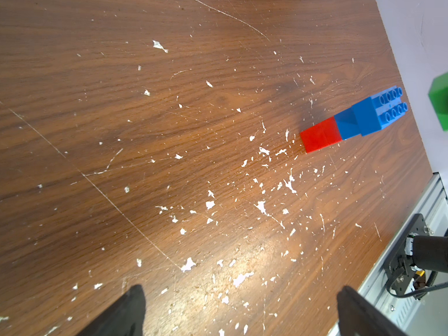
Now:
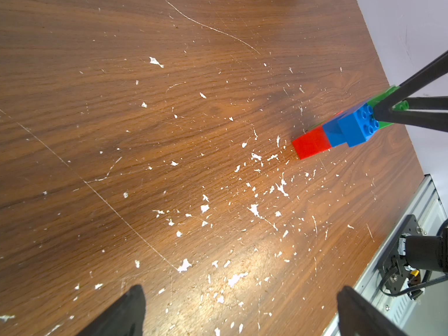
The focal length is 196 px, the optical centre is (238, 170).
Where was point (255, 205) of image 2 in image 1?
[262, 202]
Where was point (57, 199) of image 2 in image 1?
[53, 192]
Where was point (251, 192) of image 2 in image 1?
[258, 188]
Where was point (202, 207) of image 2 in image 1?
[207, 204]
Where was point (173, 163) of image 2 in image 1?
[177, 156]
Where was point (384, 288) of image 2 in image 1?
[391, 288]
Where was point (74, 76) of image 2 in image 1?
[70, 59]
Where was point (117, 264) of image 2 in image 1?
[118, 262]
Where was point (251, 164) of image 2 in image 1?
[259, 159]
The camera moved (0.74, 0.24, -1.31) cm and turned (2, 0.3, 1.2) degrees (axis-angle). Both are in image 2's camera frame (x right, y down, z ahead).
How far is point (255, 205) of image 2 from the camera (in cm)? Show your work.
Same point in image 1: (262, 202)
Lens distortion: small
With the camera's turn undone = (262, 202) rotated by (-2, -0.3, -1.2) degrees = (262, 209)
Parallax in x = 262 − 255 = 7 px, too small to triangulate
Estimated depth ≈ 25.9 cm
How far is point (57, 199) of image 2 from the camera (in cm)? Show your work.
Same point in image 1: (53, 192)
Lens distortion: small
With the camera's turn undone = (53, 192) rotated by (-2, -0.3, -1.2) degrees = (51, 203)
Parallax in x = 51 − 57 = -6 px, too small to triangulate
Estimated depth ≈ 16.1 cm
